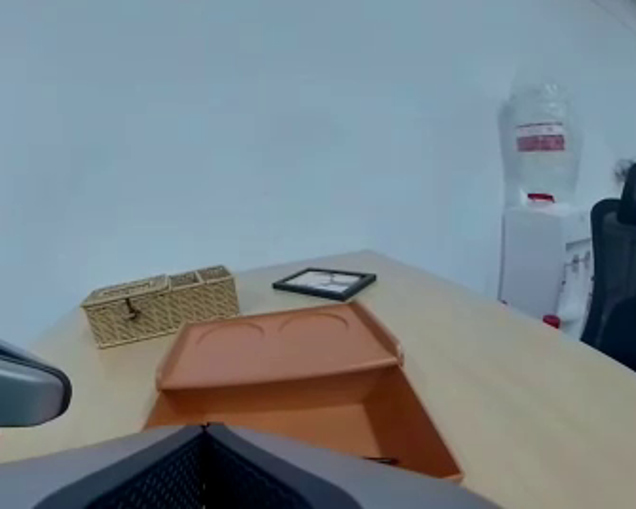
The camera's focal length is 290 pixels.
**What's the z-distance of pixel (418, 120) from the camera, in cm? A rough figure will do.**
103 cm.

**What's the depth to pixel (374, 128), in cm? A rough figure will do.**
98 cm from the camera.

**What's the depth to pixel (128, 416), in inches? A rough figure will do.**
About 10 in.

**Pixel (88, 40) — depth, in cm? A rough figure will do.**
Somewhere near 63 cm.

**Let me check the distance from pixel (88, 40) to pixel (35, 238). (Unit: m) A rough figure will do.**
It comes to 0.71 m.

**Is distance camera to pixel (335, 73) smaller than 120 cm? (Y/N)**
Y

